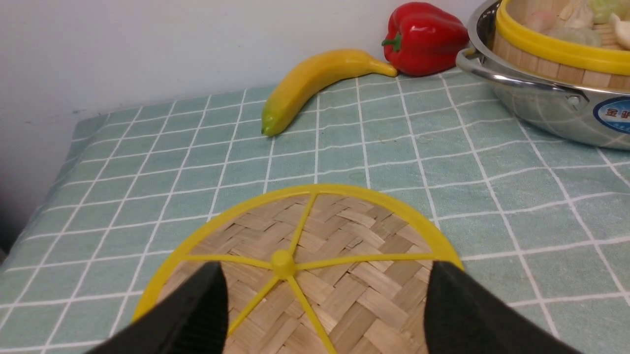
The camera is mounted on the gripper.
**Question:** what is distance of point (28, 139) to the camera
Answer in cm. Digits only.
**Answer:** 57.2

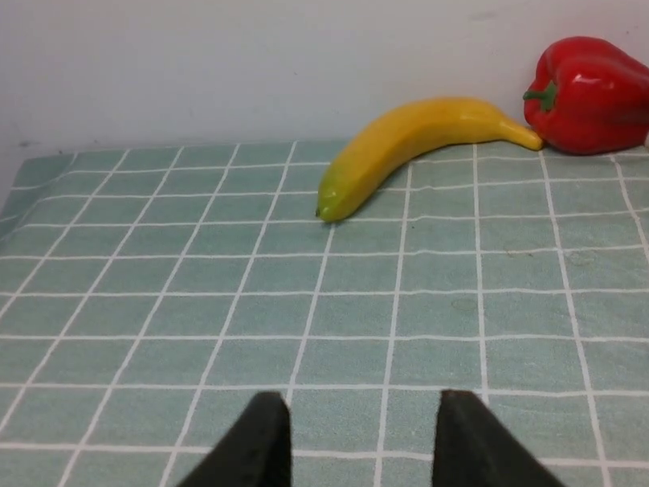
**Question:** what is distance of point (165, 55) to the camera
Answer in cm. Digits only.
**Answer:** 51.9

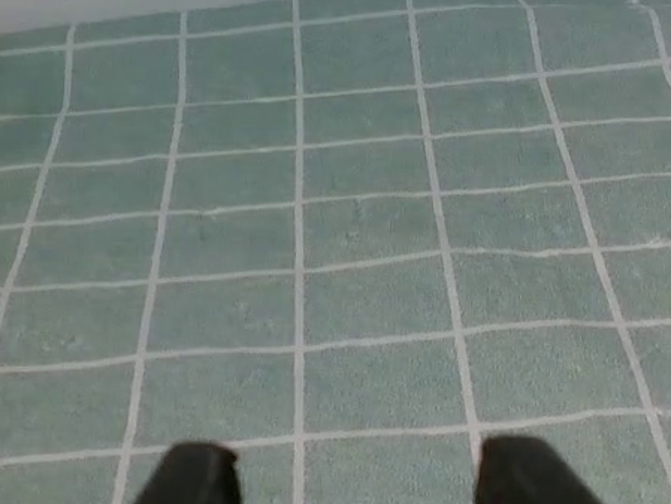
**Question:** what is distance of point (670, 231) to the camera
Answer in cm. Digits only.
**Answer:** 40.3

